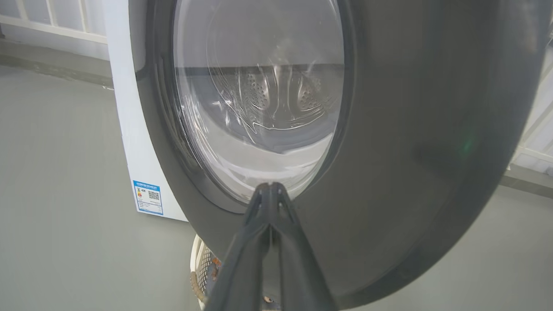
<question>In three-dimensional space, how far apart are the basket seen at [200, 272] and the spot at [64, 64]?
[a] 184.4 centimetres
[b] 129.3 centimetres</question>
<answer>[b]</answer>
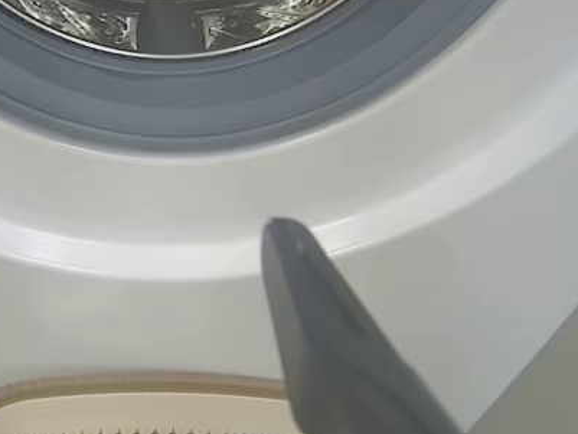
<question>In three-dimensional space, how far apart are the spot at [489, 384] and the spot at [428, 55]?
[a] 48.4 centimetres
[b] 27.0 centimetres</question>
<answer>[b]</answer>
